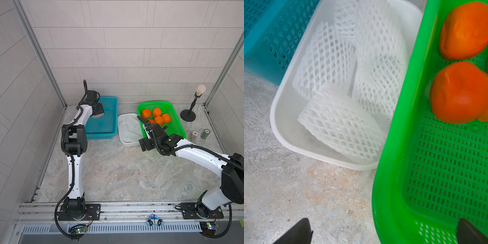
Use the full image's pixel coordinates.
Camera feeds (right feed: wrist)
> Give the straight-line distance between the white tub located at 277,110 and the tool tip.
6.9 in
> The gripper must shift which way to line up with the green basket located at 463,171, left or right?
right
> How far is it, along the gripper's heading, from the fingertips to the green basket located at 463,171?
4.9 in
